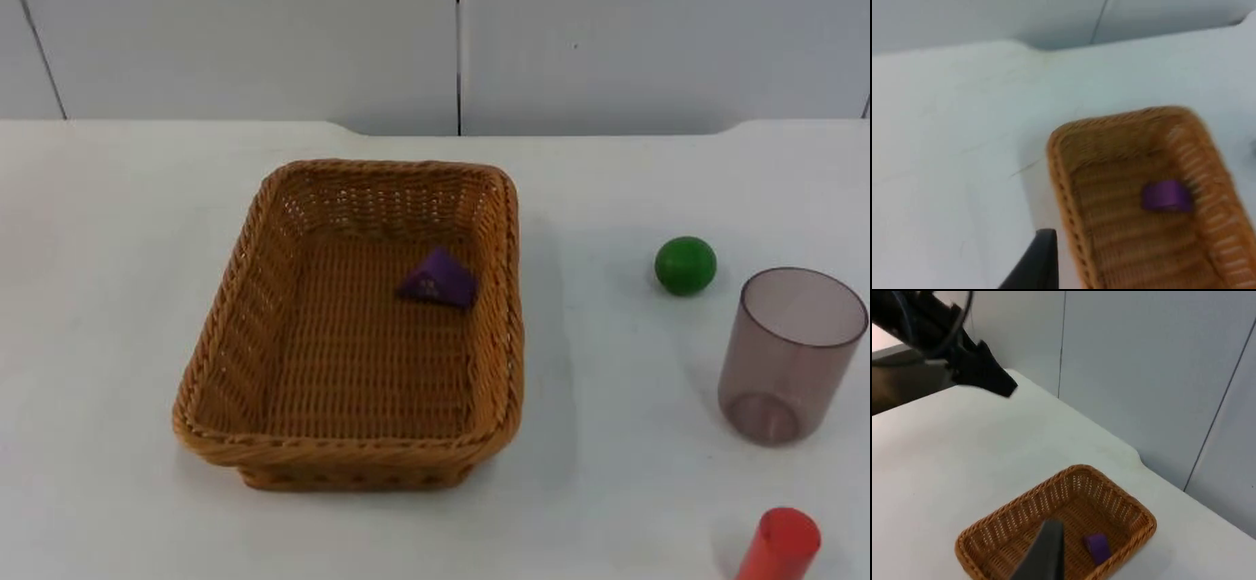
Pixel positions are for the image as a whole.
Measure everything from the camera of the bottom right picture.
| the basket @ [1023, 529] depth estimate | 64.7 centimetres |
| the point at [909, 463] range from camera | 76.8 centimetres |
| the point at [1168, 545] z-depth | 66.2 centimetres |
